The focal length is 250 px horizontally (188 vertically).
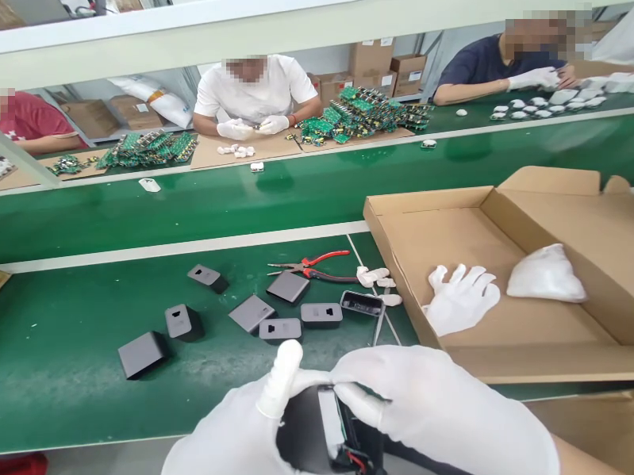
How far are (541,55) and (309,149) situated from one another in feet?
3.327

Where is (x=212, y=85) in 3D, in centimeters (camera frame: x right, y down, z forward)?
(-40.8, -79.2, 87.6)

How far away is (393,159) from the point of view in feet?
3.507

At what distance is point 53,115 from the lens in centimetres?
87.8

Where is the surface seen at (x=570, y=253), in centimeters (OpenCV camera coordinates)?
(37.3, 2.9, 44.4)

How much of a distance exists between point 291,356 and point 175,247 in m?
0.470

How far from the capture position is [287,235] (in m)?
0.573

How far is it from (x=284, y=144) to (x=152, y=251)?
25.20 inches

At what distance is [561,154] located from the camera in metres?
1.595

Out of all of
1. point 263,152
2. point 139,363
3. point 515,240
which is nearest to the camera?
point 139,363

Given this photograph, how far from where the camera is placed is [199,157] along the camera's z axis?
2.672 feet

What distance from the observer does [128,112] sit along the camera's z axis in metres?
2.314

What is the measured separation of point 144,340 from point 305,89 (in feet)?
3.850

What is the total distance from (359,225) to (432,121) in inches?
27.76

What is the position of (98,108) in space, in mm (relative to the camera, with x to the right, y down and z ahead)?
(-2163, -1697, 2079)

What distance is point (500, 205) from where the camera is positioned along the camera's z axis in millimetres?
546

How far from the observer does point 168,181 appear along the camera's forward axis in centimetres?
91.1

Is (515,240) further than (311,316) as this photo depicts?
Yes

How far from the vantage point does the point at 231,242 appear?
0.556 m

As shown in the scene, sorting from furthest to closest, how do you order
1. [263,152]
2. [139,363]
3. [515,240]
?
[263,152] > [515,240] > [139,363]

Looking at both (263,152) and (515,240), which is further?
(263,152)

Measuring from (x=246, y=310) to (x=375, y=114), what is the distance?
852mm
